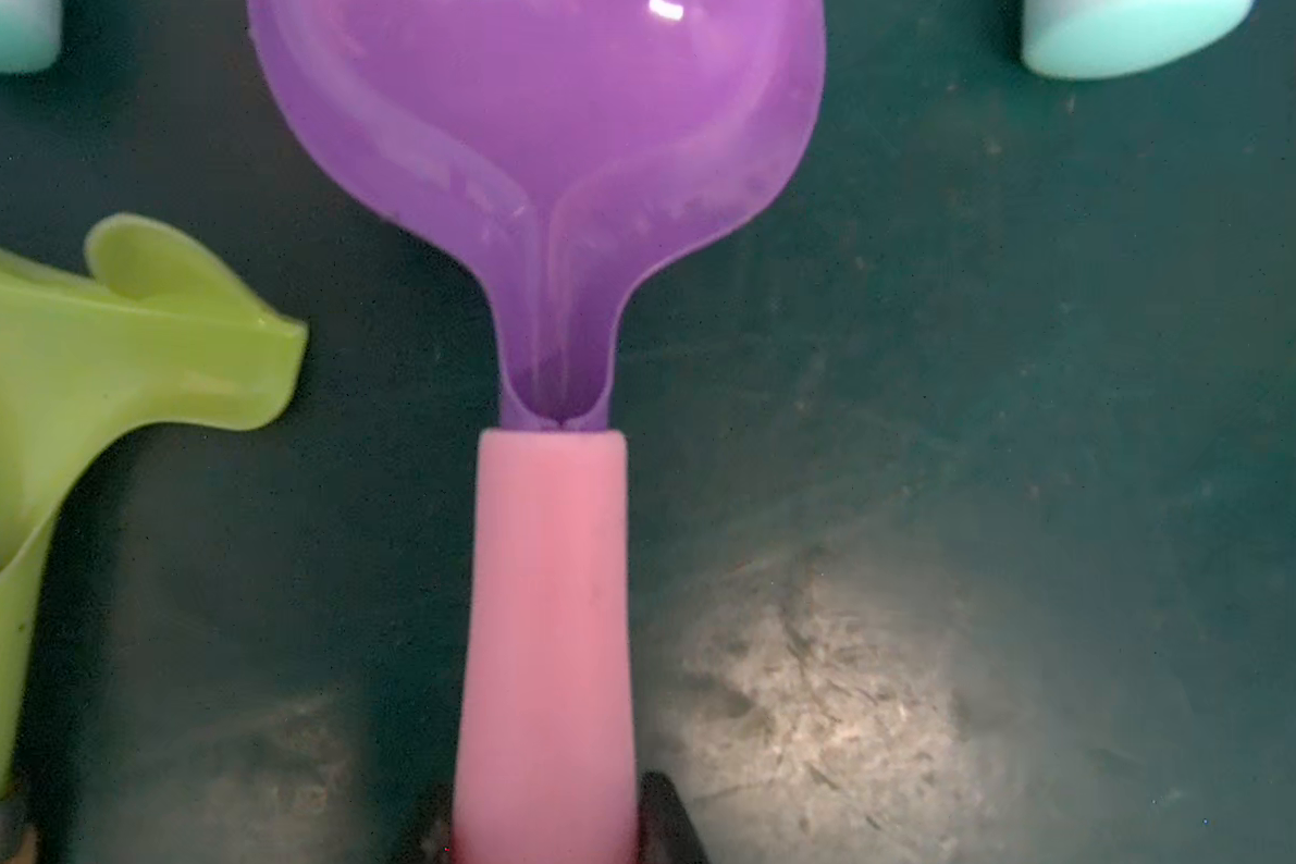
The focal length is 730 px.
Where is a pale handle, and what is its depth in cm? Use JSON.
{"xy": [543, 791], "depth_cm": 7.5}
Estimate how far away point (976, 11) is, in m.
0.114
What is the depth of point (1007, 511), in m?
0.115
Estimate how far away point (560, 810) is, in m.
0.075
